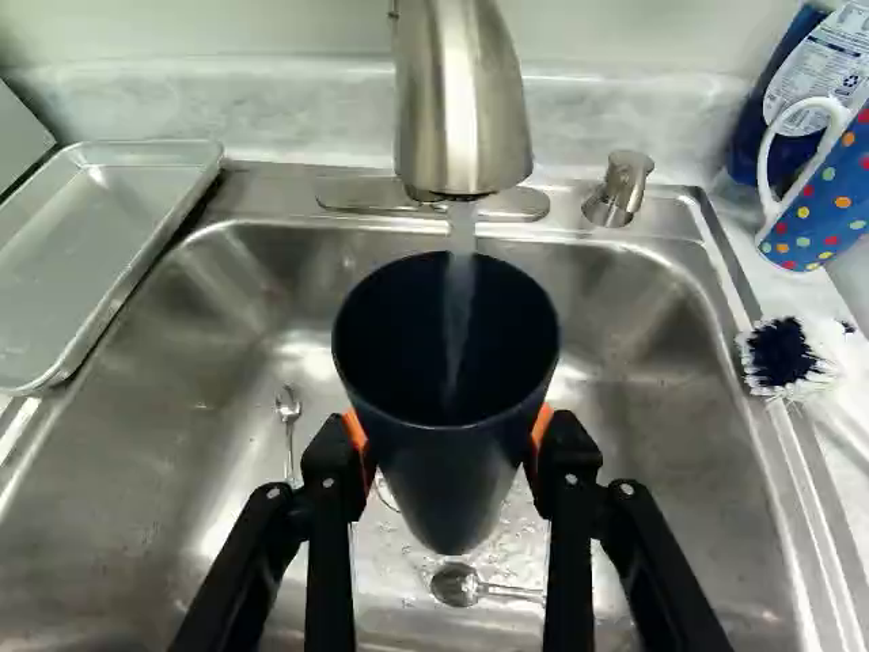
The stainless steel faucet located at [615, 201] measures 1.6 inches across.
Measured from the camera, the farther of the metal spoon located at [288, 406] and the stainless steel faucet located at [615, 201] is the metal spoon.
